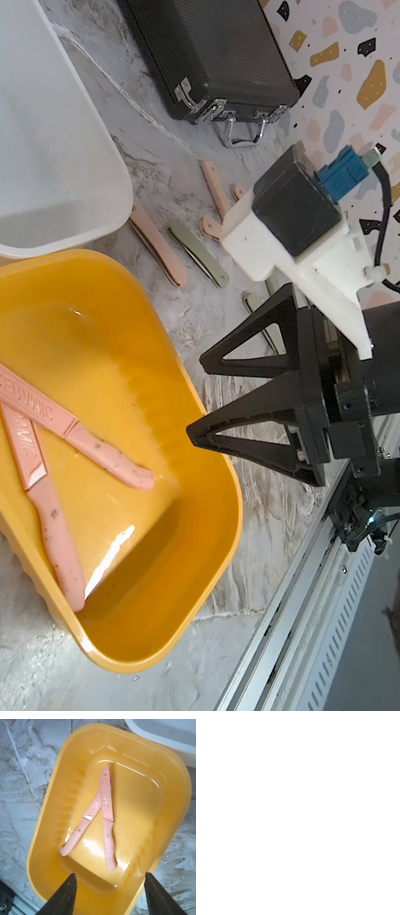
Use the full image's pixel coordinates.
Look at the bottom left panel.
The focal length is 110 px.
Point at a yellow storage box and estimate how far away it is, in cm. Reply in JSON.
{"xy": [182, 786], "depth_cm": 11.6}
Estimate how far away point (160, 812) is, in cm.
17.4
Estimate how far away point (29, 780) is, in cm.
23.8
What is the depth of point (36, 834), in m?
0.159
